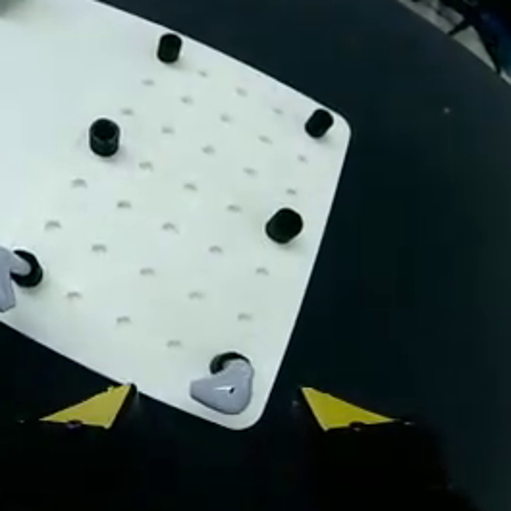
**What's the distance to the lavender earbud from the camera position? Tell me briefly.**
Depth: 4.4 inches.

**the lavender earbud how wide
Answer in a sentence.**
I'd estimate 0.7 inches.

